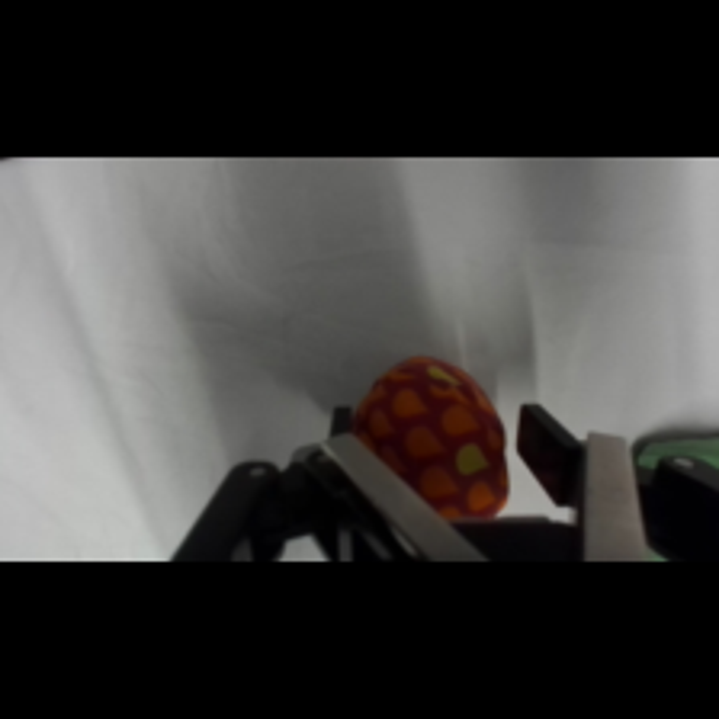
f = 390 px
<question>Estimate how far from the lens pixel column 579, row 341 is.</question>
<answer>18.3 cm</answer>
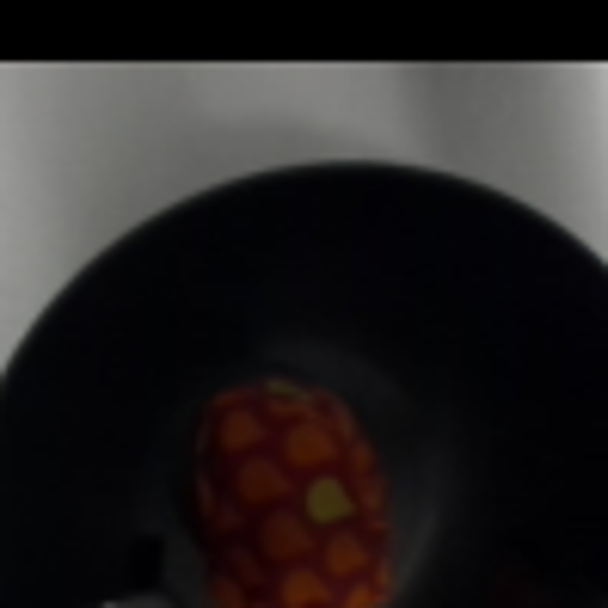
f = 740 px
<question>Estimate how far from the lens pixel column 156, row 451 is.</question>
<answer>20.8 cm</answer>
